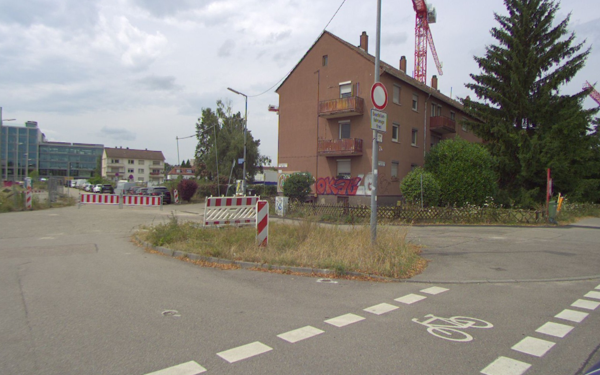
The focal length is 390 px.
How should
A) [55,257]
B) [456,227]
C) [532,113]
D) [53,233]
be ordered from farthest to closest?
[532,113] > [456,227] > [53,233] > [55,257]

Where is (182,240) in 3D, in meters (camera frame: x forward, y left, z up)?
(9.81, 3.00, -1.30)

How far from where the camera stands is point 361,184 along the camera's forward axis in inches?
1107

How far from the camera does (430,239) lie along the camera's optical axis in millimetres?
11173

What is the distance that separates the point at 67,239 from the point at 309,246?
7658mm

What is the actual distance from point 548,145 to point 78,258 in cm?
3152

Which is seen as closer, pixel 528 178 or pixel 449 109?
pixel 528 178

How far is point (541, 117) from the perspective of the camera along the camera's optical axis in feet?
97.8

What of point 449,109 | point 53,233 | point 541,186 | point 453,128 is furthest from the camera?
point 449,109

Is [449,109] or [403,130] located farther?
[449,109]

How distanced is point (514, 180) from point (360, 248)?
27488 mm

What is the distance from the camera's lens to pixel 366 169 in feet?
91.5

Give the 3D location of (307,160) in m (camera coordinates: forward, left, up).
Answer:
(31.16, -0.56, 2.07)

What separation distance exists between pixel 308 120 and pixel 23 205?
67.1ft

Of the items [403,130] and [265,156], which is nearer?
[403,130]

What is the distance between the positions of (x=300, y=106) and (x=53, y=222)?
20688 mm

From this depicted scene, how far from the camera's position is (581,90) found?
3021 centimetres

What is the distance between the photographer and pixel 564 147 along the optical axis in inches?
1158

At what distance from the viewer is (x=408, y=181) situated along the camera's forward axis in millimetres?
25109

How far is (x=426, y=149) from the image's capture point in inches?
1318

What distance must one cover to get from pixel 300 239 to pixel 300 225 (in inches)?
12.6

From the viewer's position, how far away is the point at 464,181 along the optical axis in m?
27.2

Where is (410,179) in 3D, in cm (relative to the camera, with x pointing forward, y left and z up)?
(2494, -686, 51)
